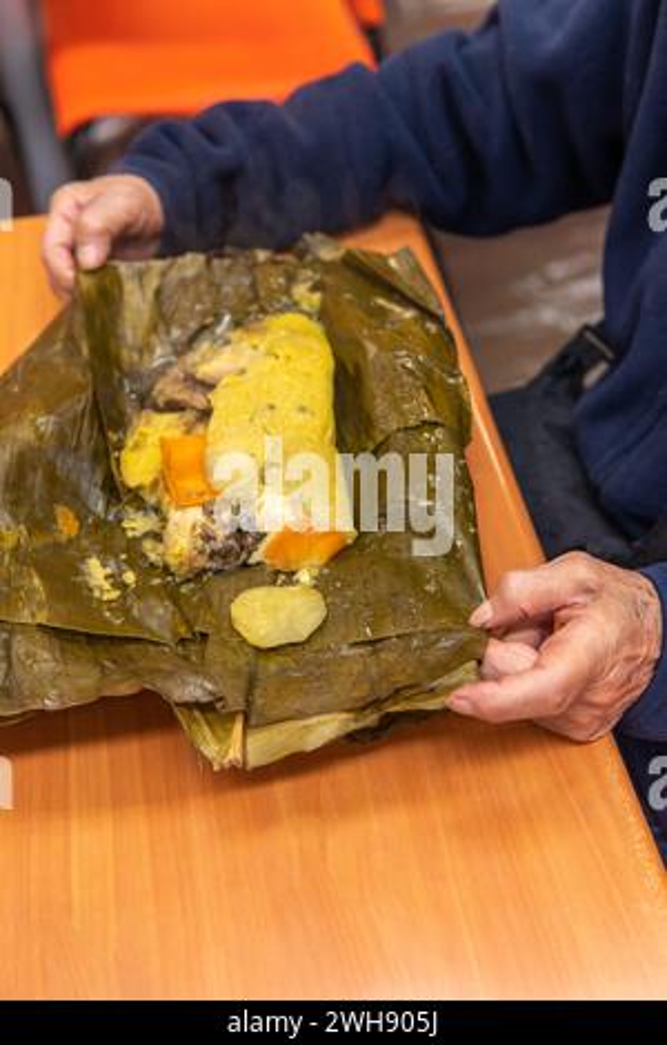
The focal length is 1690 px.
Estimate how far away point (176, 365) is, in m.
1.04
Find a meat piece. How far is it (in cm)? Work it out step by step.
Pixel: (203, 543)
Opposite edges: (165, 536), (254, 548)
Size in the image = √((254 − 165)² + (548 − 536)²) = 90 px
Actual size ≈ 5.0 cm
Depth = focal length × actual size / size in the image = 1690 × 5.0 / 90 = 93.9 cm
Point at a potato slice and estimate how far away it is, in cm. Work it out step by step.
Pixel: (279, 614)
Opposite edges: (232, 621), (325, 610)
Size in the image = √((325 − 232)² + (621 − 610)²) = 94 px
Actual size ≈ 5.0 cm
Depth = focal length × actual size / size in the image = 1690 × 5.0 / 94 = 89.9 cm
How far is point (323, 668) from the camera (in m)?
0.89
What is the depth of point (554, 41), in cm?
109.9
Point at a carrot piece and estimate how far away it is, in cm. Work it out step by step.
Pixel: (301, 548)
Opposite edges: (263, 554), (347, 541)
Size in the image = √((347 − 263)² + (554 − 541)²) = 85 px
Actual size ≈ 4.7 cm
Depth = focal length × actual size / size in the image = 1690 × 4.7 / 85 = 93.4 cm
